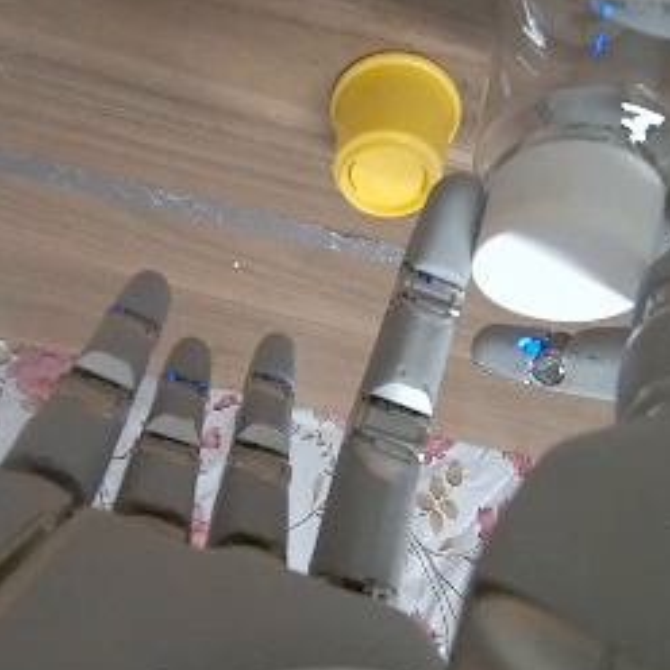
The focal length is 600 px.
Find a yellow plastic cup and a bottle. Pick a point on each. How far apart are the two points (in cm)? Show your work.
Yellow plastic cup: pixel (395, 93), depth ≈ 23.2 cm
Bottle: pixel (601, 149), depth ≈ 14.6 cm
Offset across the image ≈ 6.6 cm
Depth offset = 23.2 - 14.6 = 8.6 cm
Distance = √(offset across the image² + depth offset²) = √(6.6² + 8.6²) = 10.8 cm
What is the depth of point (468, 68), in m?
0.233
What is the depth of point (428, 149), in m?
0.230
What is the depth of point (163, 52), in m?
0.246
